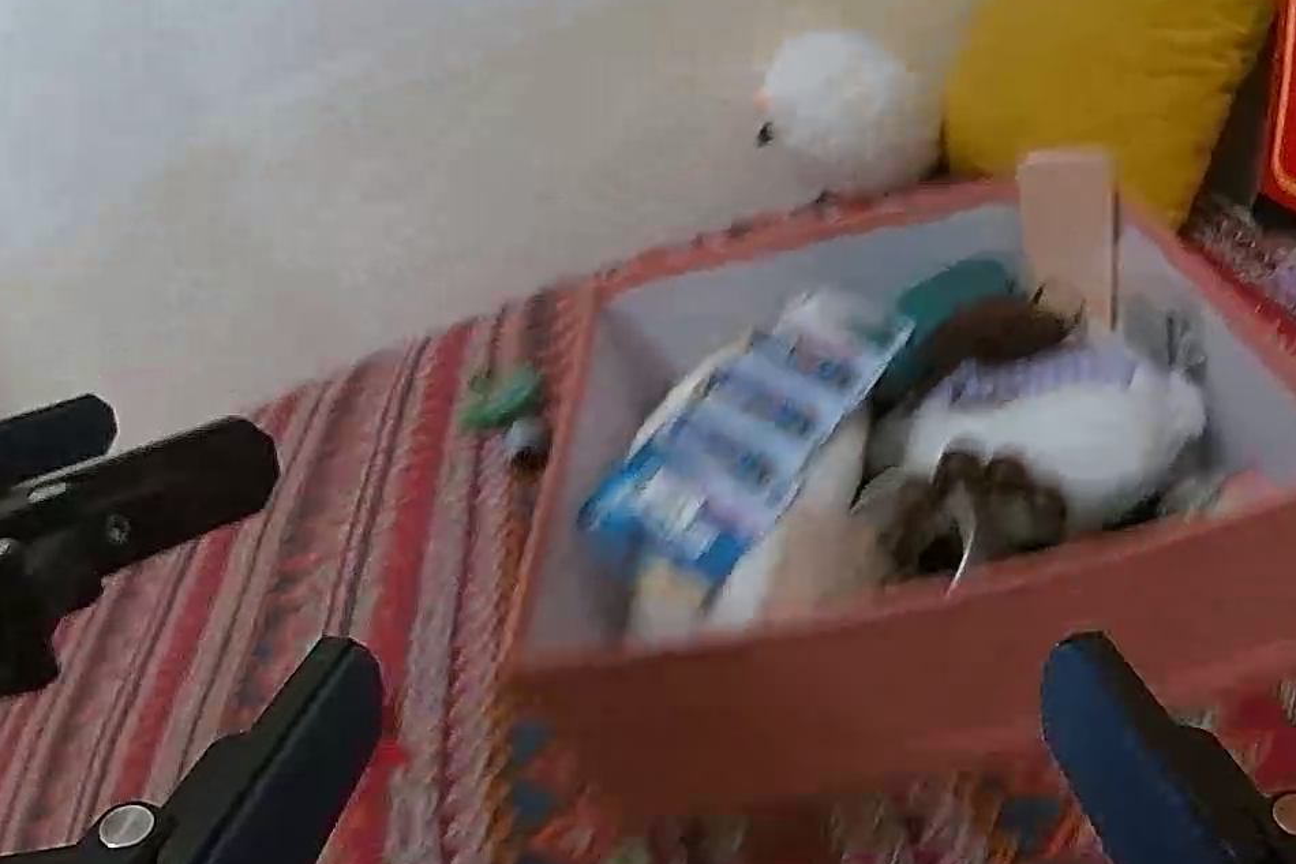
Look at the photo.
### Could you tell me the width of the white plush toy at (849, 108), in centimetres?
21.0

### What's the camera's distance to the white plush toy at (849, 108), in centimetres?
83.7

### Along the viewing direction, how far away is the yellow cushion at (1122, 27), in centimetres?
65.6

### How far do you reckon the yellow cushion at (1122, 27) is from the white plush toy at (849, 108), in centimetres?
29.8

